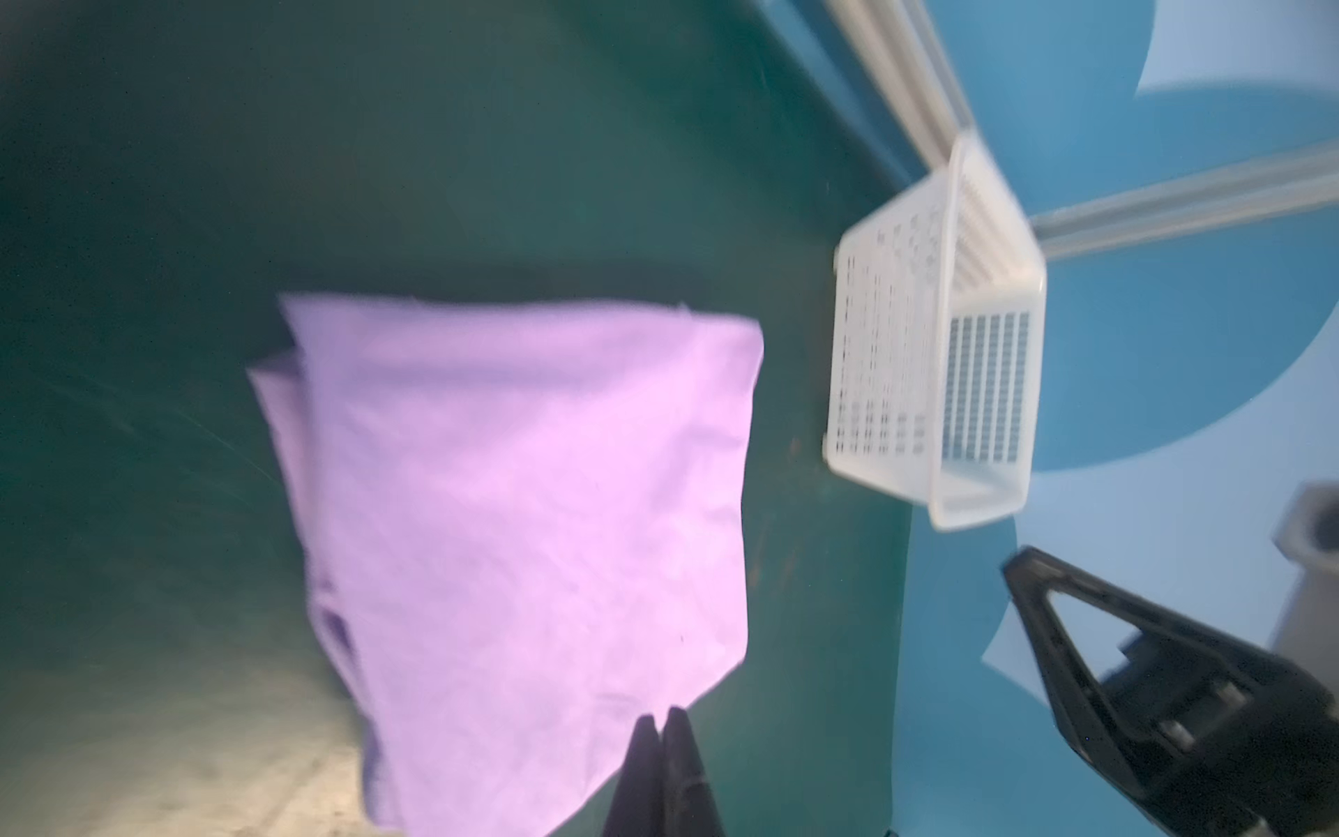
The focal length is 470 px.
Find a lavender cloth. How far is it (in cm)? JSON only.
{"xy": [513, 451], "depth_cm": 20.0}
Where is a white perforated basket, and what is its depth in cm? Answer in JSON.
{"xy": [941, 266], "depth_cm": 31.4}
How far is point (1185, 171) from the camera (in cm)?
42.8
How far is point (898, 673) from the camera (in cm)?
58.3
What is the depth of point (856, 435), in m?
0.384
